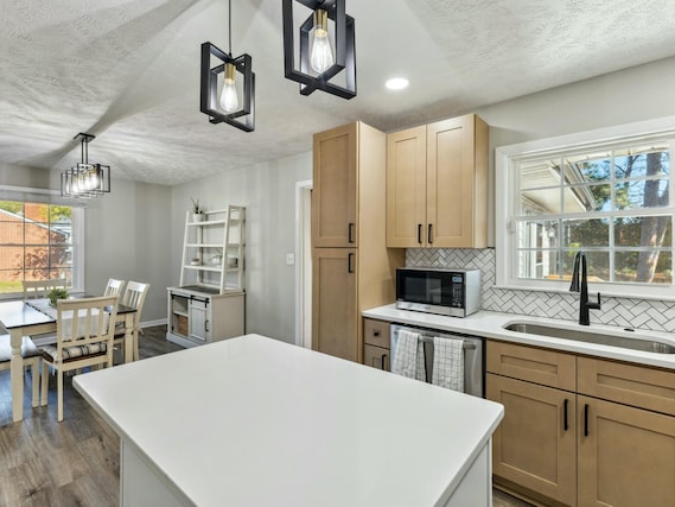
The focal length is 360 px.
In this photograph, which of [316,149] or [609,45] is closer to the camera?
[609,45]

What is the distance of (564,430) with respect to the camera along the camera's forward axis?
1.78 m

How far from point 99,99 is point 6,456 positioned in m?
2.45

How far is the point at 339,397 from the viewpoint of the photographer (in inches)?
43.3

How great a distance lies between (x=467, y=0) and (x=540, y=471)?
231 centimetres

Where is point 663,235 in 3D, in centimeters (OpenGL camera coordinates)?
(188, 10, -206)

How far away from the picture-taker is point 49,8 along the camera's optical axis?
156 cm

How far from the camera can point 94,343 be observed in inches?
120

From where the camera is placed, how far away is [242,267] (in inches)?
186

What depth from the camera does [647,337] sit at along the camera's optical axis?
1.93m

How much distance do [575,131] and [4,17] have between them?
10.3 ft

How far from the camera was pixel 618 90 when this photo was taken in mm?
2133

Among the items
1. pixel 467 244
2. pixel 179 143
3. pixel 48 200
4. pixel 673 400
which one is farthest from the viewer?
pixel 48 200

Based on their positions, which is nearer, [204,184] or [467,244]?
[467,244]

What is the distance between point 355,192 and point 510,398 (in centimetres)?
158

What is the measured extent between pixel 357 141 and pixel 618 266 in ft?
6.06

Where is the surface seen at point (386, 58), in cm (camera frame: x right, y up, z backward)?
(28, 110, -202)

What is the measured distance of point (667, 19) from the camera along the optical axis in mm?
1655

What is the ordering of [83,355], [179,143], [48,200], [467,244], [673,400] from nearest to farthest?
[673,400], [467,244], [83,355], [179,143], [48,200]

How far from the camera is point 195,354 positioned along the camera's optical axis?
149 centimetres

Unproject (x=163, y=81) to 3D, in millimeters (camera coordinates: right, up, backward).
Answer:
(-1111, 1096, -2258)

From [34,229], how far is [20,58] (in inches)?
141

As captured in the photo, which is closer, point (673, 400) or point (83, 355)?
point (673, 400)
